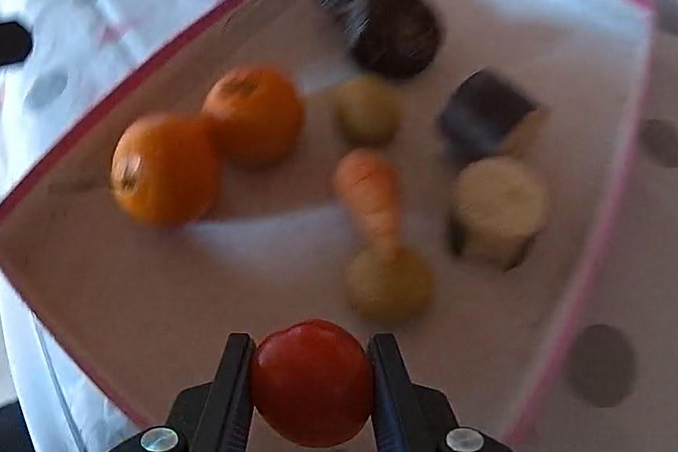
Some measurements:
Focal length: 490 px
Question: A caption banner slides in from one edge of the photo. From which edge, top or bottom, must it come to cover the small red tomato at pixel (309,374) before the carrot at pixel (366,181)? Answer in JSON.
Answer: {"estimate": "bottom"}

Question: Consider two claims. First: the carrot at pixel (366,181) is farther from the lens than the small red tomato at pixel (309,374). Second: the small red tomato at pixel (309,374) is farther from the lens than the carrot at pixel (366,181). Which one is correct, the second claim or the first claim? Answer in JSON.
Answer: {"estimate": "the first claim"}

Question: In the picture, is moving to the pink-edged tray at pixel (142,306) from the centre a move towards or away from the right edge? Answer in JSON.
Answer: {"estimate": "away from"}

